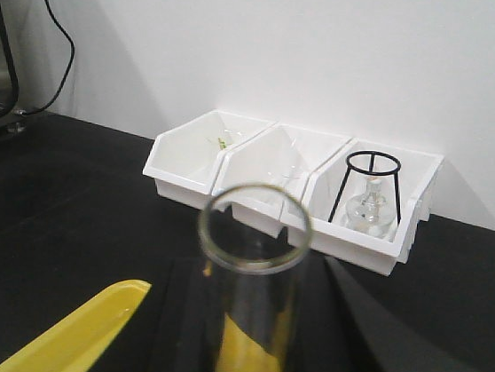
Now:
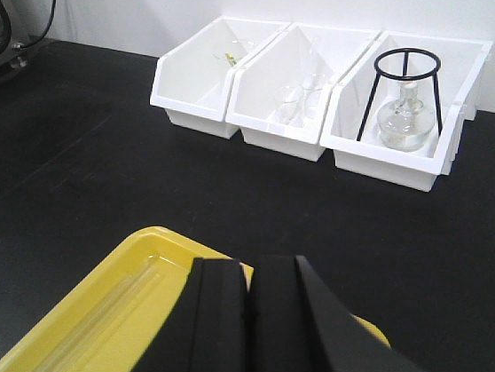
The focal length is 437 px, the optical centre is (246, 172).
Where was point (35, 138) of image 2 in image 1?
[23, 194]
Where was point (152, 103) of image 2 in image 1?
[144, 173]
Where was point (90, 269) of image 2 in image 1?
[65, 316]
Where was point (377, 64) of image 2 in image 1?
[348, 160]
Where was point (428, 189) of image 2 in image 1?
[388, 274]
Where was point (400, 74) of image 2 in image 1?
[367, 169]
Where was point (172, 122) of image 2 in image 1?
[159, 193]
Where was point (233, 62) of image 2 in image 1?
[223, 146]
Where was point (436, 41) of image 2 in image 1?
[397, 150]
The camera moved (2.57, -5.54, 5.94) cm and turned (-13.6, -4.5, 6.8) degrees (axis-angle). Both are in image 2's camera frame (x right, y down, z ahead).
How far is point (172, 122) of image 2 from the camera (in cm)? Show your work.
Same point in image 1: (159, 193)
Lens distortion: small
Without the rotation = (159, 193) rotated by (13.6, 4.5, -6.8) degrees = (190, 97)
Disparity in y = 97 - 122 = -25 px
Pixels from centre = 97 - 172 = -75 px
Depth = (focal length · move down - pixels from centre · move ahead) / disparity = (437 · (-5.54) - (-75) · 5.94) / (-25) = (-2420.98 - (-445.5)) / (-25) = -1975.48 / (-25) = 79.0 cm
